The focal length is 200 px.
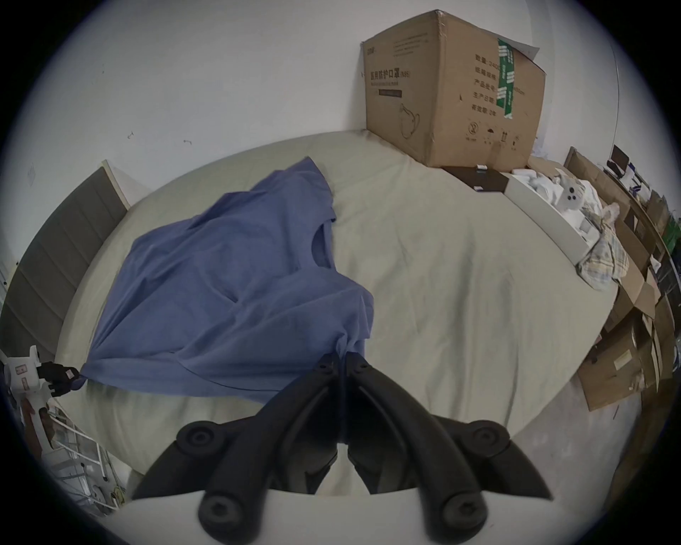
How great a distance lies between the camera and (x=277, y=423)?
0.053 meters

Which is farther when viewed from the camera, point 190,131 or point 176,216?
point 190,131

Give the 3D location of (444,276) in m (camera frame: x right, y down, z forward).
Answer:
(0.143, 0.006, 0.254)

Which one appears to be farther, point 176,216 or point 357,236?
point 176,216

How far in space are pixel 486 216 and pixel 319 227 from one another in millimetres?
346

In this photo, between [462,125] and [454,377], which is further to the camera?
[462,125]

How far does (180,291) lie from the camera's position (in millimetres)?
242

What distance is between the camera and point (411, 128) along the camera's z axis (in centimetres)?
52.0

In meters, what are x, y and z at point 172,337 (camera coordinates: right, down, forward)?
(-0.223, 0.086, 0.198)

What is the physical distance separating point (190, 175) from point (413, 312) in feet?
3.578

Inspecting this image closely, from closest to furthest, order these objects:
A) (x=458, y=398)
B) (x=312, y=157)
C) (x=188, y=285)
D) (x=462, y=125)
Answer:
(x=458, y=398) < (x=188, y=285) < (x=462, y=125) < (x=312, y=157)

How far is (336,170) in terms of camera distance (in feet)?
1.619

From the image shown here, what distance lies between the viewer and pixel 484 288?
0.772ft

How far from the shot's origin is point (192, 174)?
725mm

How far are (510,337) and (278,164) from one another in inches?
28.16

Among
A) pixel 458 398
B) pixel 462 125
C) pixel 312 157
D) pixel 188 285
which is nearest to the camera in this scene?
pixel 458 398

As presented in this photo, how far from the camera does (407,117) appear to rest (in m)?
0.518

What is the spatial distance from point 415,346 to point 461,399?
0.078 metres

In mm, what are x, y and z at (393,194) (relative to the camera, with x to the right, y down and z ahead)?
(112, -163, 393)

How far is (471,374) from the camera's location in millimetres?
168

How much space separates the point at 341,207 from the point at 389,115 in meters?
0.588

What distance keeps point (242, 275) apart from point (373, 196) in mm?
290

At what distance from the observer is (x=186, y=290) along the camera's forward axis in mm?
242
